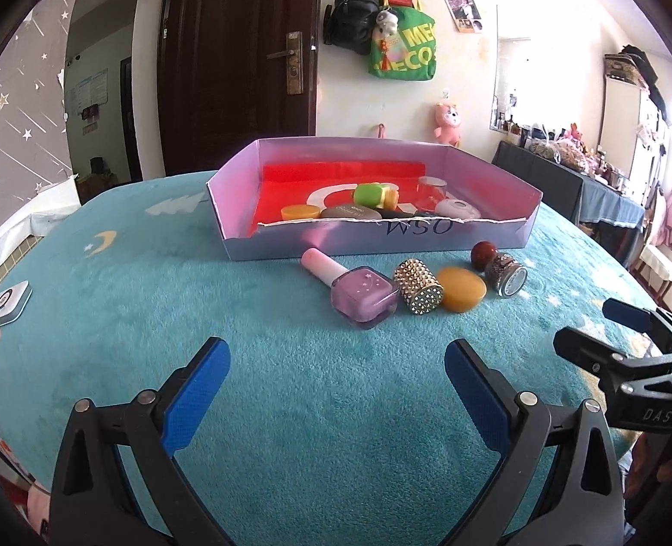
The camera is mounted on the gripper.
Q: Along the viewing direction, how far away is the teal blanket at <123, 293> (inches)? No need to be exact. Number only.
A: 7
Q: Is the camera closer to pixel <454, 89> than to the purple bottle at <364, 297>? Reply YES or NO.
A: NO
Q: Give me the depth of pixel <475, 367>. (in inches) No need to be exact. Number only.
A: 3
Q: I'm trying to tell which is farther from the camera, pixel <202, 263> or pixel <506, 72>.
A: pixel <506, 72>
